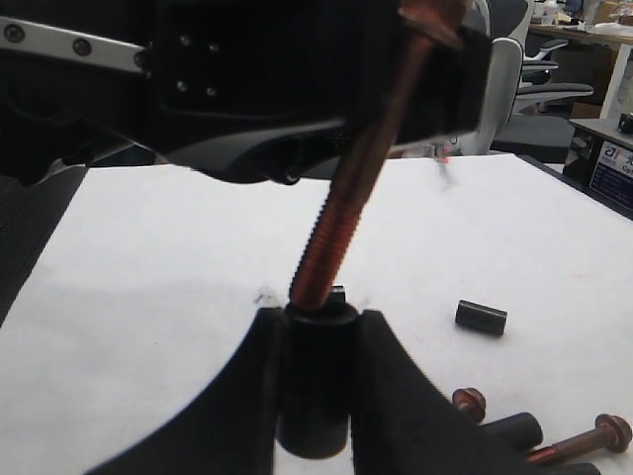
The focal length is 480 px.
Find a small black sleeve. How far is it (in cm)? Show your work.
Location: (482, 317)
Opposite edges: (477, 332), (484, 306)
Size in pixels = √((484 - 477)² + (332 - 306)²) = 27 px
True size ≈ 1.9 cm
Depth = focal length × true size / size in pixels = 480 × 1.9 / 27 = 33.8 cm
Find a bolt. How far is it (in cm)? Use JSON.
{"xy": [583, 439], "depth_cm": 25.5}
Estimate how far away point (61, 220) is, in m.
0.484
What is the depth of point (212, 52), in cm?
12.7
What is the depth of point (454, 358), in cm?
32.1
